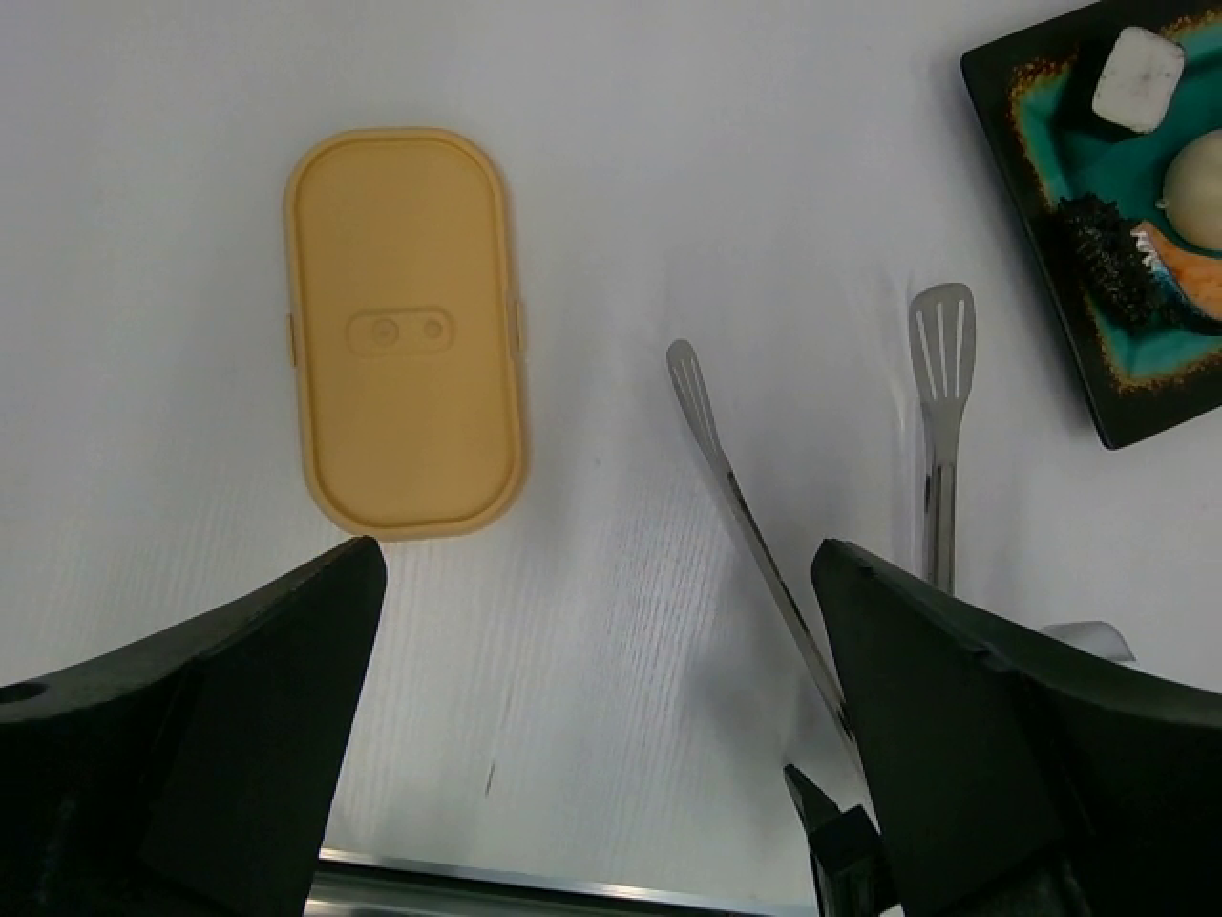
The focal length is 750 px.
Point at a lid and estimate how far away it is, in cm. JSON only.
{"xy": [405, 304], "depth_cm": 33.8}
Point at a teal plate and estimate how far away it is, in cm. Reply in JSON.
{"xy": [1152, 381], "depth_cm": 37.1}
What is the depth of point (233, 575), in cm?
33.3
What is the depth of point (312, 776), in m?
0.11
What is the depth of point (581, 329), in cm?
35.3
